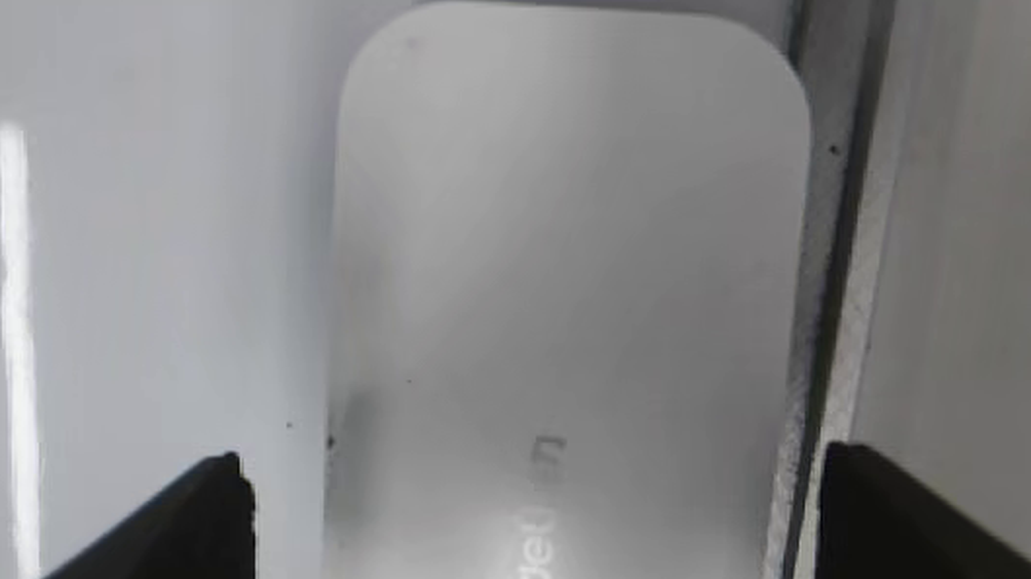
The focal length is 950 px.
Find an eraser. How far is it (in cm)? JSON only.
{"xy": [566, 408], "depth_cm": 13.7}
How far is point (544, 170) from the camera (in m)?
0.14
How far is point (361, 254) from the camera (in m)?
0.14
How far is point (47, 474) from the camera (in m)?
0.18
